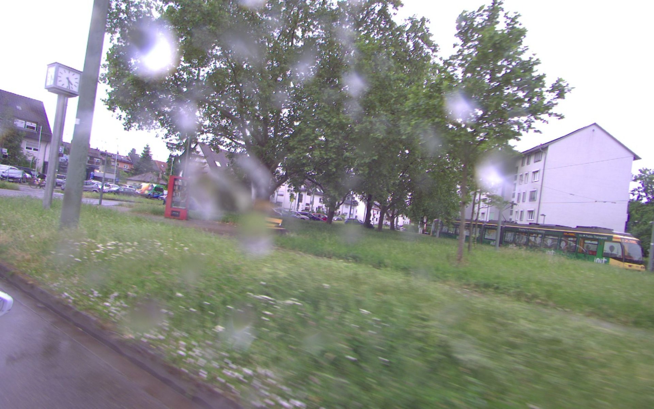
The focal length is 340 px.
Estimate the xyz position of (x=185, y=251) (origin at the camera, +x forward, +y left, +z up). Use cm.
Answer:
(668, 284, -72)

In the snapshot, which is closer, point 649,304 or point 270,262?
point 270,262

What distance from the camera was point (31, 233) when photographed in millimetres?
6432

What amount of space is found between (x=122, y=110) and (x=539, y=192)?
4807cm

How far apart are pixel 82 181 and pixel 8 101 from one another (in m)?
62.7

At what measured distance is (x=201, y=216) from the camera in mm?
20476

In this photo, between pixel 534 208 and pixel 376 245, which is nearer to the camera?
pixel 376 245

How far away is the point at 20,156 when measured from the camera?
5122 cm

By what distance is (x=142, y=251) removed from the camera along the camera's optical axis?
617 cm

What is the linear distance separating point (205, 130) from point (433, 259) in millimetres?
20447

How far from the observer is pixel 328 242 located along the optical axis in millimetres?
14549

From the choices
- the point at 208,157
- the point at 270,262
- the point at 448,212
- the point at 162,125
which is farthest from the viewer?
the point at 208,157

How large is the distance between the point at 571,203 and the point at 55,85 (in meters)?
52.6

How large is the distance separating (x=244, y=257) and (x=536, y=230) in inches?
1342

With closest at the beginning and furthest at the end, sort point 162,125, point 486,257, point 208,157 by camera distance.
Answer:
point 486,257
point 162,125
point 208,157

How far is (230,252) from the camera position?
7.36 metres

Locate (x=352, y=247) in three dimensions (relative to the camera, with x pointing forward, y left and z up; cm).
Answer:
(1317, -92, -130)

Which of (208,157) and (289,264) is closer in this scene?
(289,264)

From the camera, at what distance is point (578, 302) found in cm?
803

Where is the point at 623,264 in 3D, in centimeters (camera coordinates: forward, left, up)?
(2510, -2203, -368)

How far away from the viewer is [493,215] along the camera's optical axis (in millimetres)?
53899

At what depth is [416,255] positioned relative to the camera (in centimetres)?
1452

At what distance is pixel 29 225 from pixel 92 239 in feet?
5.08
